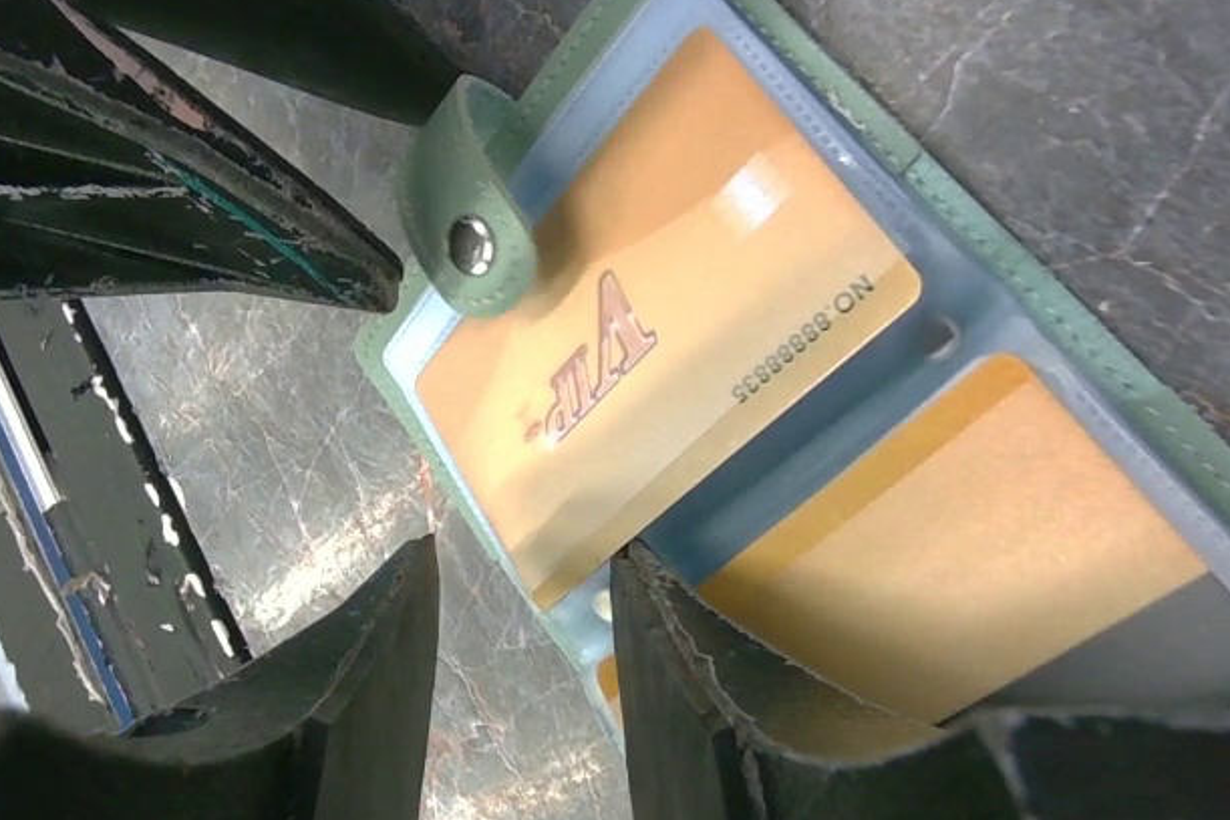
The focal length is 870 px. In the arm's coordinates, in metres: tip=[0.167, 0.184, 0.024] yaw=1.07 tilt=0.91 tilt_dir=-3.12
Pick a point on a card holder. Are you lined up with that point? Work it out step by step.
Card holder: at (961, 496)
Spot straight below the gripper: (541, 549)
Offset right in the picture ≈ 0.067 m
Offset up in the picture ≈ 0.016 m
Picture right, in the arm's axes = (cos(yaw), sin(yaw)) = (cos(1.07), sin(1.07)) = (0.480, 0.877)
Picture up, in the arm's axes = (-sin(yaw), cos(yaw)) = (-0.877, 0.480)
Move = offset right × picture right + offset up × picture up = 0.067 × (0.480, 0.877) + 0.016 × (-0.877, 0.480) = (0.018, 0.066) m
Goal = tip + move = (0.167, 0.184) + (0.018, 0.066) = (0.185, 0.250) m
Length of the move = √(0.018² + 0.066²) = 0.068 m
Lined up (within 0.02 m)? 0.068 ≥ 0.02, so no
